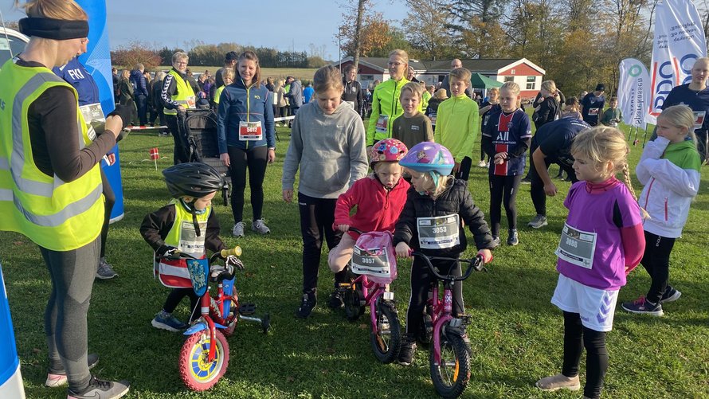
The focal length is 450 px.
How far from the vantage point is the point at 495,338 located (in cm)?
373

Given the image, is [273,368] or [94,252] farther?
[273,368]

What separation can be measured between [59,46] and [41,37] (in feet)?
0.26

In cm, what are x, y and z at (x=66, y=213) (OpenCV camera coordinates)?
(-147, 7, 232)

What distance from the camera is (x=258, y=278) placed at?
4703 millimetres

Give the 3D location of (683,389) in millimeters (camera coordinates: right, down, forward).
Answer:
(2264, 1306, 3123)

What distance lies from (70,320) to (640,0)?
51.6 m

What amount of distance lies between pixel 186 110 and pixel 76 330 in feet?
18.3

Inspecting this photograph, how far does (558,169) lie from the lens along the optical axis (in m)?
11.0

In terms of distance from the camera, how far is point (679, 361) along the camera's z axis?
3.45 meters

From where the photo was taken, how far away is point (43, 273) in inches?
182

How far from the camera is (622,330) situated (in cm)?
387

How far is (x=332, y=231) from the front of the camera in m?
4.03

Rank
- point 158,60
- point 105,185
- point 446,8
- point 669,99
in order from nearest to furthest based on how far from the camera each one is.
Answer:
point 105,185 < point 669,99 < point 158,60 < point 446,8

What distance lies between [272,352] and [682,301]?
12.9ft

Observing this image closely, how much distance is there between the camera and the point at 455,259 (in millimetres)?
2898

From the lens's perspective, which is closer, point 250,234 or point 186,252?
point 186,252

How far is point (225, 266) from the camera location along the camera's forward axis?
3199 mm

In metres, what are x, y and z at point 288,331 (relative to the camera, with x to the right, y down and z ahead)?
(-0.54, 1.09, 3.74)

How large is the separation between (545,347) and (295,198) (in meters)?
5.18

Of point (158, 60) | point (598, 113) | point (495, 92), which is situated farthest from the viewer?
point (158, 60)

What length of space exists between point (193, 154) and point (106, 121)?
16.0 feet

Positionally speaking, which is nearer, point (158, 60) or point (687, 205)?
point (687, 205)
